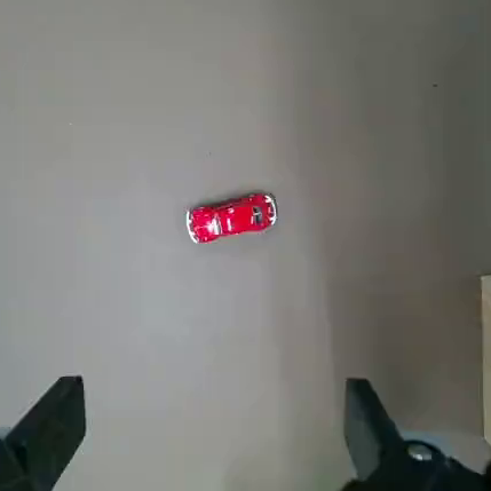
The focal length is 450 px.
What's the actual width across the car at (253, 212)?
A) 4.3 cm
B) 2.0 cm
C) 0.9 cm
A) 4.3 cm
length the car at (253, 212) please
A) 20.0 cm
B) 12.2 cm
B) 12.2 cm
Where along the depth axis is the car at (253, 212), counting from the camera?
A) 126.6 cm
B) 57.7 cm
B) 57.7 cm
